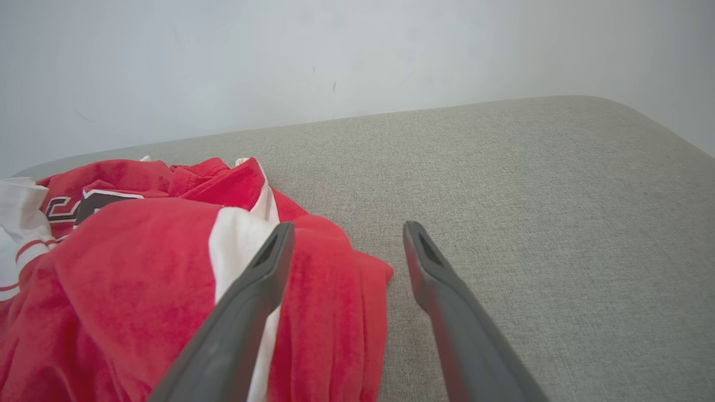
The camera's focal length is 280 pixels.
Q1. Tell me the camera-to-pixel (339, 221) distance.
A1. Approx. 22.0 cm

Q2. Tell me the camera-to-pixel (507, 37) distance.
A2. Approx. 44.6 cm

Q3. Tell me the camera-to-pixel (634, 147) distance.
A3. Approx. 26.0 cm

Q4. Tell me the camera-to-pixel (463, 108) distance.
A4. Approx. 36.5 cm

